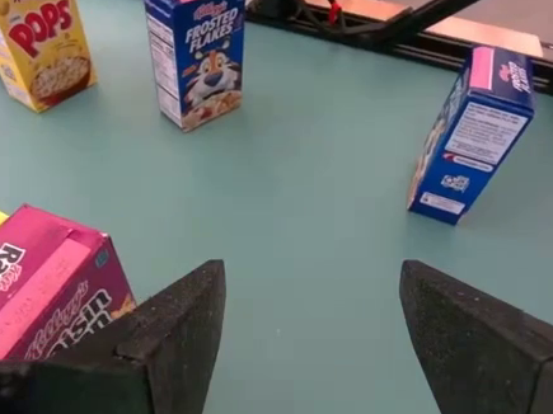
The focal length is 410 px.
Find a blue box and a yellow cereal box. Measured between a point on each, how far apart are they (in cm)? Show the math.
Blue box: at (486, 114), depth ≈ 26.5 cm
Yellow cereal box: at (20, 10), depth ≈ 32.8 cm
Offset across the image ≈ 35.6 cm
Depth offset = 32.8 − 26.5 = 6.3 cm
Total distance = √(offset across the image² + depth offset²) = √(35.6² + 6.3²) = 36.2 cm
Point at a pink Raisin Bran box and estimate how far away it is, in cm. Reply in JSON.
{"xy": [37, 290], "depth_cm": 14.7}
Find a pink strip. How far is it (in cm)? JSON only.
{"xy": [0, 334], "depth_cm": 13.6}
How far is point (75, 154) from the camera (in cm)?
36.0
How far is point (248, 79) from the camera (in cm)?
45.2
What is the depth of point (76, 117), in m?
0.39
